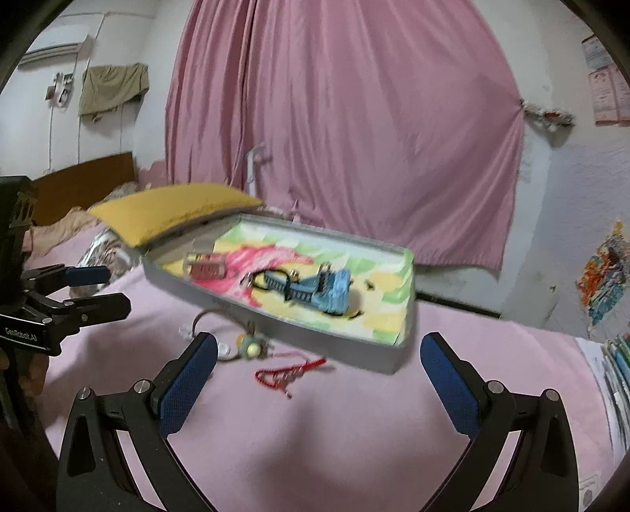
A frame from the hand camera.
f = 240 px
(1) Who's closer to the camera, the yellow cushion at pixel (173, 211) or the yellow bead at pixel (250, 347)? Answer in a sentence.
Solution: Of the yellow bead at pixel (250, 347) and the yellow cushion at pixel (173, 211), the one nearer the lens is the yellow bead.
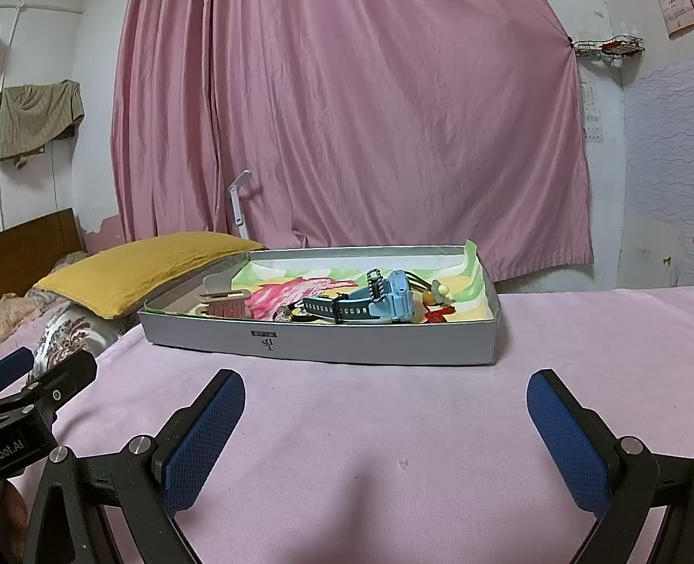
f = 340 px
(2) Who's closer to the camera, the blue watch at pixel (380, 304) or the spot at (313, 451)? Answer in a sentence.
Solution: Of the spot at (313, 451) and the blue watch at pixel (380, 304), the one nearer the lens is the spot at (313, 451).
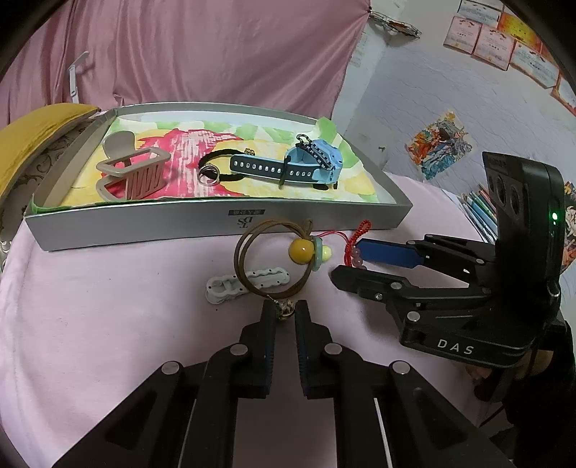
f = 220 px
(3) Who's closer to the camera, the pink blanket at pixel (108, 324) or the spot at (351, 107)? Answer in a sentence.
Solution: Of the spot at (351, 107) and the pink blanket at pixel (108, 324), the one nearer the lens is the pink blanket at pixel (108, 324).
